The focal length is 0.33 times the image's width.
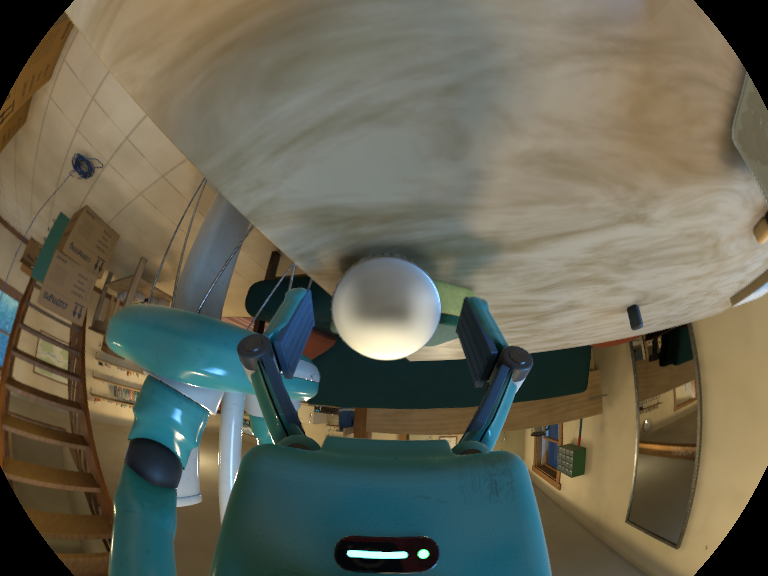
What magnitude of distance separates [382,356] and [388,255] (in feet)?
0.191

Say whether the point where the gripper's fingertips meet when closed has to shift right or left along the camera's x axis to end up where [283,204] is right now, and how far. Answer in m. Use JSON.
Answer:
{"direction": "left", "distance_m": 0.049}

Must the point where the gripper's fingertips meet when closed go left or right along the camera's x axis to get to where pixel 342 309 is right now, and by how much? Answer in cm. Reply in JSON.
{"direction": "left", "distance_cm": 2.4}

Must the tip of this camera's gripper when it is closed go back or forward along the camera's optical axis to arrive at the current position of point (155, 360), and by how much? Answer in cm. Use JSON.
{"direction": "forward", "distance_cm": 11.6}

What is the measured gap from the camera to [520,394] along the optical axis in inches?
50.91

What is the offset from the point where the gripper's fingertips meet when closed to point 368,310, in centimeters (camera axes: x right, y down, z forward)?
(-1.0, -0.3, 0.2)

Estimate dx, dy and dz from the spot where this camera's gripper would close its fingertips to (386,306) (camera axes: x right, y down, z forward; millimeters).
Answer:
(0, -5, 2)

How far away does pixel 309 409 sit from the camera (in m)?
4.373

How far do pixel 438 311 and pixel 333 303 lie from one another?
58 millimetres

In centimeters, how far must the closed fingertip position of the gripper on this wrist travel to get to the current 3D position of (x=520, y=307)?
14.9

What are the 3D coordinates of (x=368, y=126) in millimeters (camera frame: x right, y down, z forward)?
(-5, -54, 73)

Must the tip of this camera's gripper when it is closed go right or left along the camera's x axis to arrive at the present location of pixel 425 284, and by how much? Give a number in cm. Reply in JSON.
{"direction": "right", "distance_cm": 2.1}

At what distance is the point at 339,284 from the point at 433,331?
0.058 m

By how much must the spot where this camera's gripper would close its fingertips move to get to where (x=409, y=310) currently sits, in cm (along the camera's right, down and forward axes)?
(1.2, -0.3, 0.2)

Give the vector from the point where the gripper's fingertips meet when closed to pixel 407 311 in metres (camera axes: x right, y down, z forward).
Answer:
(0.011, -0.003, 0.002)

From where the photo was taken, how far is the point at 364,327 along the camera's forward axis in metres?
0.141

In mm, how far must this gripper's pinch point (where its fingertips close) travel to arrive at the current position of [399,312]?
8

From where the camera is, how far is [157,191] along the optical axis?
93.4cm

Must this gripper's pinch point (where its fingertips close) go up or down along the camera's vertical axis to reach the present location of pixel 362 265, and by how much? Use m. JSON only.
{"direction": "up", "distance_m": 0.027}

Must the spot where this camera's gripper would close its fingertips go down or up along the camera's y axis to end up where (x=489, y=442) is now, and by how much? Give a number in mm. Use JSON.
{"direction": "down", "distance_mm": 36}
